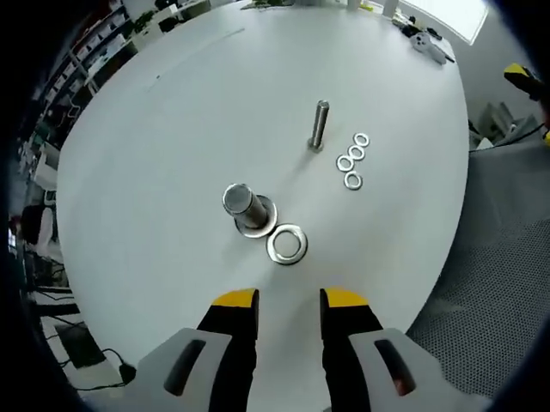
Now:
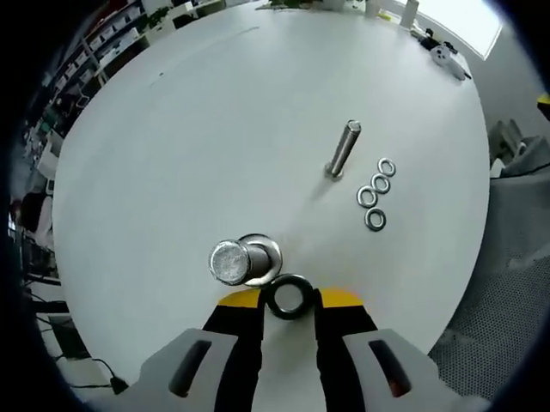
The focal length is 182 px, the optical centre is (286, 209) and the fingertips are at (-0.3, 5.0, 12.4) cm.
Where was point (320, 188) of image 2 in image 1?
[305, 158]
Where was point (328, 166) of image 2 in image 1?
[310, 140]
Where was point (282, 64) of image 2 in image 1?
[268, 62]
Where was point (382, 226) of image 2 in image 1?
[360, 186]
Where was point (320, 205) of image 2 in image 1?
[305, 172]
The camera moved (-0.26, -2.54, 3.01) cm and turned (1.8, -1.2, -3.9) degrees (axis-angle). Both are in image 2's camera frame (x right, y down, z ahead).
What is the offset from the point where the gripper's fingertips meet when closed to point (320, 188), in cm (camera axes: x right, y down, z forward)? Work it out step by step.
In image 1: (305, 158)
Lens distortion: small
Corrected for the turn = (305, 158) rotated by (-1.8, 1.2, 3.9) degrees = (312, 166)
Shift in y = 166 − 188 = -22 px
Pixels from centre = 166 − 209 = -43 px
Depth = (focal length × move down − pixels from centre × move ahead) ÷ shift = (182 × (-2.54) − (-43) × 3.01) ÷ (-22) = (-462.28 − (-129.43)) ÷ (-22) = -332.85 ÷ (-22) = 15.1 cm
Right of the camera = (x − centre x) × depth ÷ focal length = (320 − 286) × 15.1 ÷ 182 = 2.8 cm
Down from the camera = (y − centre y) × depth ÷ focal length = (188 − 209) × 15.1 ÷ 182 = -1.7 cm
From the fingertips = (right, down, depth) − fingertips = (2.8, -1.7, 15.1) − (-0.3, 5.0, 12.4) = (3.1, -6.7, 2.7) cm
Would closing now pinch that exact spot? no
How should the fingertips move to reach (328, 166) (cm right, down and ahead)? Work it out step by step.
In image 1: (310, 140)
Lens distortion: too large to triangulate
Estimated depth ≈ 14.2 cm
Right of the camera ≈ 3.4 cm
Down from the camera ≈ -3.5 cm
From the fingertips = (right, down, depth) − fingertips = (3.4, -3.5, 14.2) − (-0.3, 5.0, 12.4) = (3.7, -8.5, 1.8) cm
Would closing now pinch that exact spot? no
